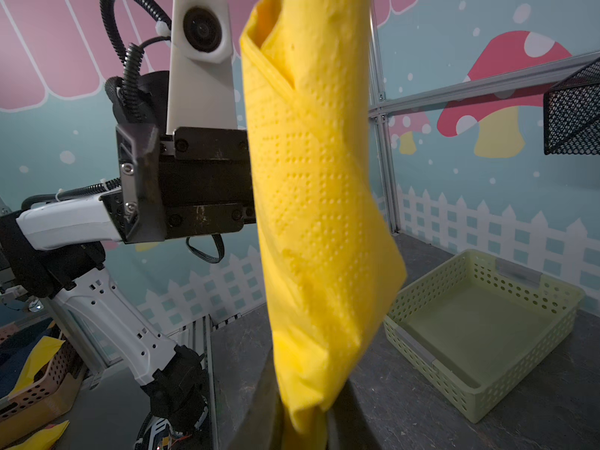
Q: What's nearer the camera in this picture, the point at (299, 396) or the point at (77, 154)?
A: The point at (299, 396).
Q: Please determine how far apart the point at (77, 154) and the point at (572, 169) are. [inches]
A: ~40.8 in.
Q: Depth of the point at (424, 337) from the viewer (inches)?
A: ~20.7 in.
